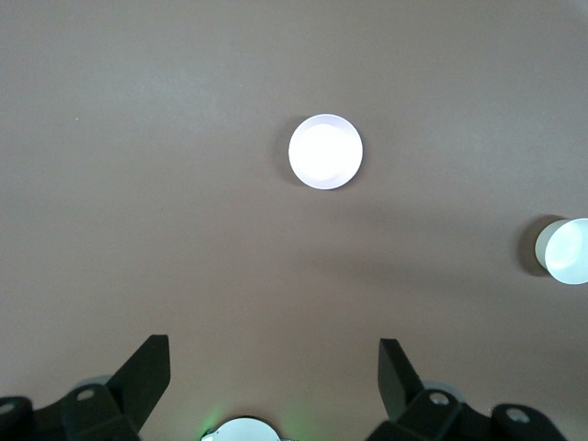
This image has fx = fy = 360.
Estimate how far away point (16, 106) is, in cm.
59.6
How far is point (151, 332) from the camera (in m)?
0.684
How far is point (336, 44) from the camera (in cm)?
57.8
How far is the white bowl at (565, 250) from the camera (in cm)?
65.6
